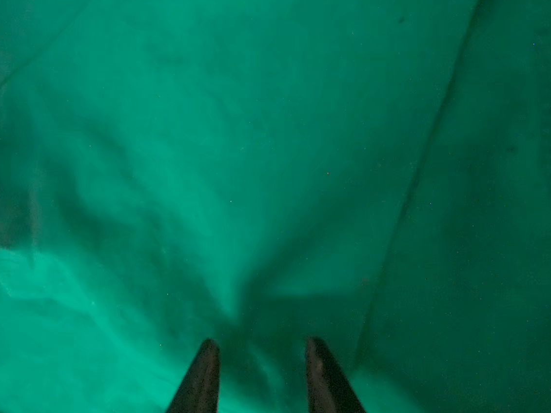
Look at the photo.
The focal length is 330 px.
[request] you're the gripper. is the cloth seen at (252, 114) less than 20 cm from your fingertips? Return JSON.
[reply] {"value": true}
